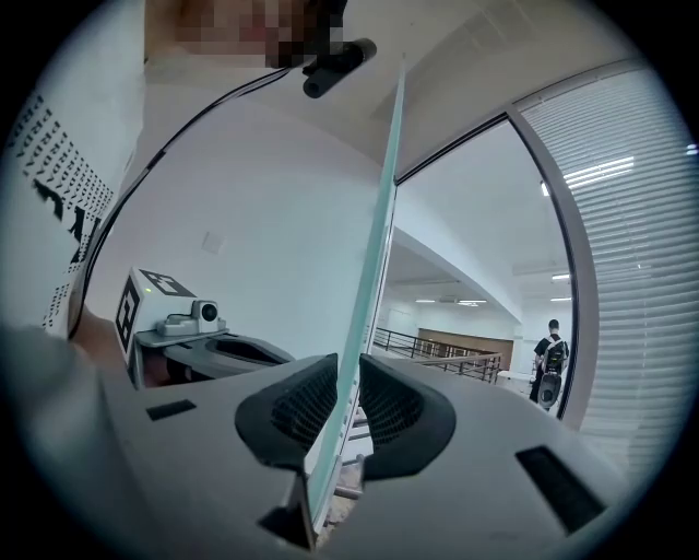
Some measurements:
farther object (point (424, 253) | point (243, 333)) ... point (424, 253)
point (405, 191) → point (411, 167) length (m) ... 0.30
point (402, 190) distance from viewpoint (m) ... 1.49
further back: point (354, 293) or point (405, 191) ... point (405, 191)
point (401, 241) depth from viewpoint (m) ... 1.49
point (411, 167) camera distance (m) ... 1.22
